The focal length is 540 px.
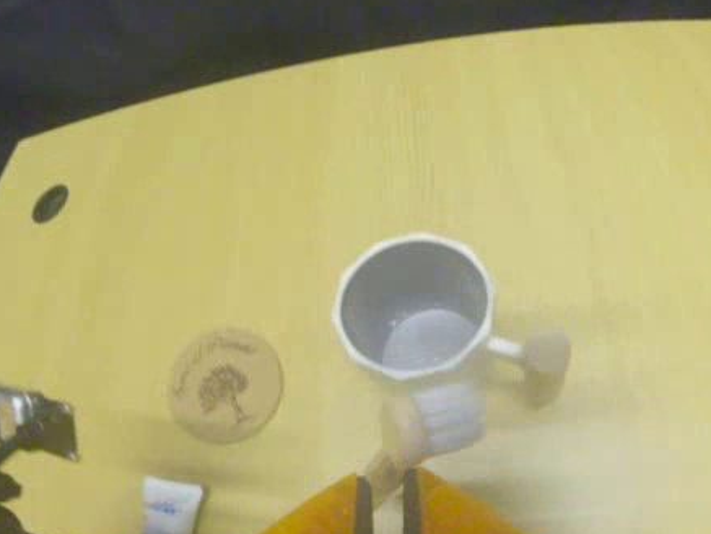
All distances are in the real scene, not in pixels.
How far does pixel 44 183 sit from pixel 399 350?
45.6 centimetres

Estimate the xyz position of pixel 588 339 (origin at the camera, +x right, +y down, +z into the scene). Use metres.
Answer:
(0.141, 0.049, 0.301)

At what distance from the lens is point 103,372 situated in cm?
36.4

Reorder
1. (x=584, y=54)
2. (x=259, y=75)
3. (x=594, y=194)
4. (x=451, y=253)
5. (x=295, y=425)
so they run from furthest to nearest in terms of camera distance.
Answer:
(x=259, y=75) > (x=584, y=54) > (x=594, y=194) > (x=295, y=425) > (x=451, y=253)

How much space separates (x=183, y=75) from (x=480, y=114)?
40.4 centimetres

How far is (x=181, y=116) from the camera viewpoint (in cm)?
51.2

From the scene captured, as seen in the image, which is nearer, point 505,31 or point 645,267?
point 645,267

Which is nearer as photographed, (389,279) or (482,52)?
(389,279)

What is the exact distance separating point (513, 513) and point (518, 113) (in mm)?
340

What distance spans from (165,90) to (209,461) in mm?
546

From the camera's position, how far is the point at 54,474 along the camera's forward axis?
0.325 m

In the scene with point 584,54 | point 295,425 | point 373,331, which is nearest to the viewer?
point 373,331

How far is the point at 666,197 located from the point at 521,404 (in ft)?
0.661

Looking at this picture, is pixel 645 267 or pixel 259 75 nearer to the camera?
pixel 645 267

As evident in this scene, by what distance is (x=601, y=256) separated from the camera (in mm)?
328

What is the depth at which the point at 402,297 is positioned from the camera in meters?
0.282

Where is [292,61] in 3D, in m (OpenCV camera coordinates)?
(-0.076, -0.278, 0.593)

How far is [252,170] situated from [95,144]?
0.224 m

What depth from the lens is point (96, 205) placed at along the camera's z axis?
0.464 m

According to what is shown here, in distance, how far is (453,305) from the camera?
0.929 ft

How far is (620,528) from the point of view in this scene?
23.4cm

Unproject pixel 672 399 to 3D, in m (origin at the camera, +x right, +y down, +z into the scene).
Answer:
(0.185, 0.087, 0.265)

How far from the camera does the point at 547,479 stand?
262 mm
